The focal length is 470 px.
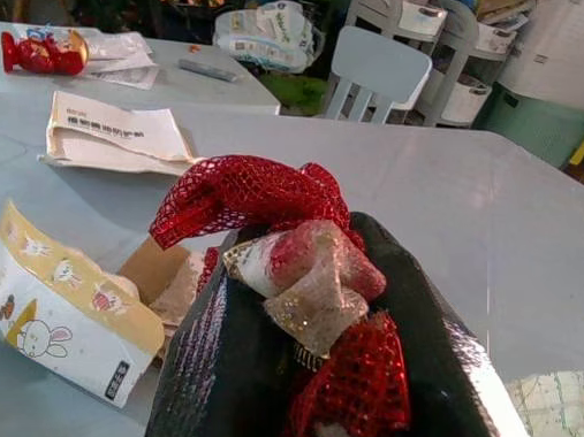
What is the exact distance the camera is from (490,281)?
368 millimetres

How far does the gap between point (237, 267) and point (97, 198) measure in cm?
25.7

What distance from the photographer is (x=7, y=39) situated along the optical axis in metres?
0.99

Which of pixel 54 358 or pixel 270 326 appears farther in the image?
pixel 54 358

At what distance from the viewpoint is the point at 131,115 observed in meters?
0.39

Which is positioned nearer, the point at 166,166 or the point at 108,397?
the point at 108,397

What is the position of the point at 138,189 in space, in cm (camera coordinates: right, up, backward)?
(-10.6, 2.0, -31.6)

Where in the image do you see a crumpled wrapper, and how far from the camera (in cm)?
[306,268], 6.2 cm

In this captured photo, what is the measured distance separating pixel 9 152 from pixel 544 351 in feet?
1.25

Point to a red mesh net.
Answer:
(249, 198)

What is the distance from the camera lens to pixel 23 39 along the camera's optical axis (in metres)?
0.99

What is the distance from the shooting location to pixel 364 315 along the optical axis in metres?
0.06

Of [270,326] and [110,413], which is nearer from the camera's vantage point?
[270,326]

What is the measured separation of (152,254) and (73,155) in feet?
0.39

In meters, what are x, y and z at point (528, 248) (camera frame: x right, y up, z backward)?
(0.212, -0.027, -0.435)

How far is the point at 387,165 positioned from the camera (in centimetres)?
49.3

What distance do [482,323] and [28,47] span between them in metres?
1.08

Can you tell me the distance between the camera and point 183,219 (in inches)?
2.93

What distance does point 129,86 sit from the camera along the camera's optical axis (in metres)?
1.12
